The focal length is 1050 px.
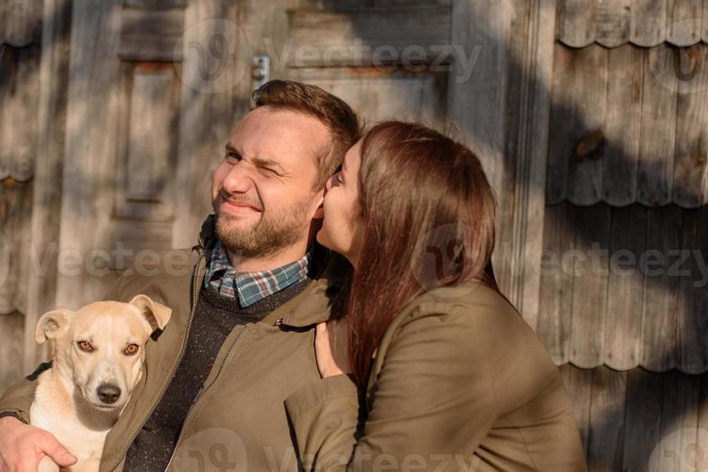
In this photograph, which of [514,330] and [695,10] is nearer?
[514,330]

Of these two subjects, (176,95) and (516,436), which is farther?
(176,95)

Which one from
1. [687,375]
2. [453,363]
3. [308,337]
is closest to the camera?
[453,363]

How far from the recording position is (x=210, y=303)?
9.89ft

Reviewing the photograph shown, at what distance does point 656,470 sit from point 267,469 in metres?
2.22

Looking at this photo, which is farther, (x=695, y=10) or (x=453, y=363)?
(x=695, y=10)

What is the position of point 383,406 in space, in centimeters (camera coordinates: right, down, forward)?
(6, 37, 224)

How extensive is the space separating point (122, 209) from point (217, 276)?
1822 mm

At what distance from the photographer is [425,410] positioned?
2.20m

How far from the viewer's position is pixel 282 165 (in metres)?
3.03

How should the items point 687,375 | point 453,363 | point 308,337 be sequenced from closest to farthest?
point 453,363 < point 308,337 < point 687,375

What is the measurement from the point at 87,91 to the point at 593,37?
223 centimetres

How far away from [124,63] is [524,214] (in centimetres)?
193

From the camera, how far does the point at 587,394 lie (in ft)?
14.2

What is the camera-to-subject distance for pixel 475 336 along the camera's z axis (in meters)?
2.29

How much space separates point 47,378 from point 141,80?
1.99 m

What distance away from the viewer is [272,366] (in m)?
2.72

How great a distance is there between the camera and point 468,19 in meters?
4.37

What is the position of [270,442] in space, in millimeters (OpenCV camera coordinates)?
(-208, 519, 2598)

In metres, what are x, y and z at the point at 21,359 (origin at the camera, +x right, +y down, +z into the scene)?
(-1.59, 0.59, 4.89)

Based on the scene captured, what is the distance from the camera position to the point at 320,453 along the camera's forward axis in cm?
235

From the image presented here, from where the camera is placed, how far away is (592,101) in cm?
433

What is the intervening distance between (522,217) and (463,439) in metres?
2.18
